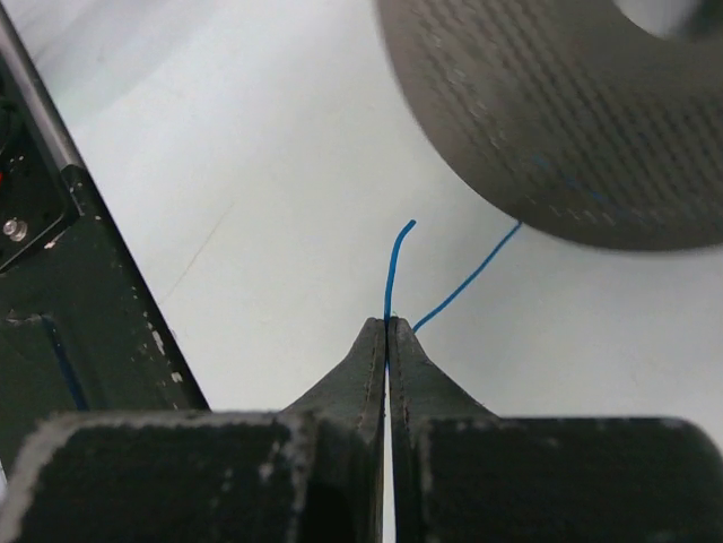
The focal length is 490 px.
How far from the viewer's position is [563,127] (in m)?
0.156

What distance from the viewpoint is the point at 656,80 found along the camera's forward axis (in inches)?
5.86

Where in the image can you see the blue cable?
(393, 263)

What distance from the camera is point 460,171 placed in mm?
173

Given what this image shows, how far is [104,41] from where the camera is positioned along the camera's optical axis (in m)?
0.364

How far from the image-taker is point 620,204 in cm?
15.8

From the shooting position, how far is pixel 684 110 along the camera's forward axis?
0.148 m

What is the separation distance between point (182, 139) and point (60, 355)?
0.497ft

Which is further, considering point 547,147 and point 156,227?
point 156,227

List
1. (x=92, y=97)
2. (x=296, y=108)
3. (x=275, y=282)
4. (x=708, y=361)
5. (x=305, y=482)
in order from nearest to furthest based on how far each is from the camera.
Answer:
(x=305, y=482), (x=708, y=361), (x=275, y=282), (x=296, y=108), (x=92, y=97)

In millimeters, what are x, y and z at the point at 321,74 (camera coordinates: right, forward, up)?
(-24, 300, 121)

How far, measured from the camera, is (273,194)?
28.8 cm

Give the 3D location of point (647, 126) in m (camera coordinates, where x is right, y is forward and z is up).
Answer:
(0.092, 0.151, 0.047)

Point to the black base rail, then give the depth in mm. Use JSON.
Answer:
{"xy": [53, 283], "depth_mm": 316}

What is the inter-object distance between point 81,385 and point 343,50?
25.3 cm

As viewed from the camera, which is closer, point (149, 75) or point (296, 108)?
point (296, 108)

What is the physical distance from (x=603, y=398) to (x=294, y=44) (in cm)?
27.1

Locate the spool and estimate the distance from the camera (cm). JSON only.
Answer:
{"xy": [629, 125], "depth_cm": 15.2}

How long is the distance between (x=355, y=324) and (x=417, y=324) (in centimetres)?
3.3

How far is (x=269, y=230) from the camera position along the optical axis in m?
0.283
